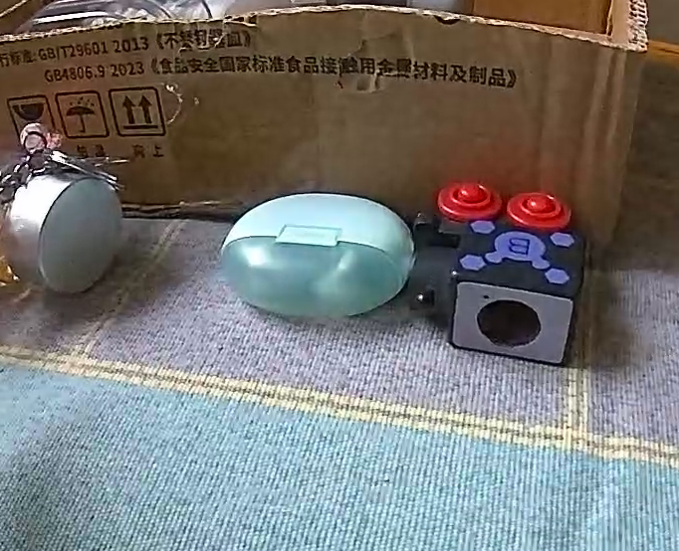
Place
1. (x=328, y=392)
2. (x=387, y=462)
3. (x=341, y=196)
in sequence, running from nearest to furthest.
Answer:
(x=387, y=462) → (x=328, y=392) → (x=341, y=196)

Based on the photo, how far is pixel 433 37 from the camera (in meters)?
0.209

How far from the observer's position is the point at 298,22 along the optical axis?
0.218 meters

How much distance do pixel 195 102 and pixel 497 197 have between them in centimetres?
10.4

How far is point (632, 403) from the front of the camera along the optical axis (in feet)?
0.625

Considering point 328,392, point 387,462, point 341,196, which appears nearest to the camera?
point 387,462

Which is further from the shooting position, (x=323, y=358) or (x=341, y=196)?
(x=341, y=196)

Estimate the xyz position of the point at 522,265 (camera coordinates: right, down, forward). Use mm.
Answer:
(49, -4, 197)

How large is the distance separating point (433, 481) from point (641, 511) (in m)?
0.052

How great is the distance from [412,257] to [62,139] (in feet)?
0.470

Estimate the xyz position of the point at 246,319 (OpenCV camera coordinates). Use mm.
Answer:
(-28, 13, 227)

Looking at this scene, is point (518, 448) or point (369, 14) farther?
point (369, 14)

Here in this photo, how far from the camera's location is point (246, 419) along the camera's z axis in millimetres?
194

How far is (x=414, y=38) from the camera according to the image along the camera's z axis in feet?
0.693

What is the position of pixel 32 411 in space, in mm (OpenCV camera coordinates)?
(-90, 35, 201)

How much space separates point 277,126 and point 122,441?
0.367 ft

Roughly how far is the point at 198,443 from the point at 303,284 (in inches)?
2.19

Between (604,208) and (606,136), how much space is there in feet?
0.084

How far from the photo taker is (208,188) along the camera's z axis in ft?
0.866

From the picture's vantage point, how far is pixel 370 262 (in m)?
0.216

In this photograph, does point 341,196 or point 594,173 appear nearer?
point 594,173

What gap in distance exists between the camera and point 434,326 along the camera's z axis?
21.9 centimetres

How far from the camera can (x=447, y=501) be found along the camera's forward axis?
168mm
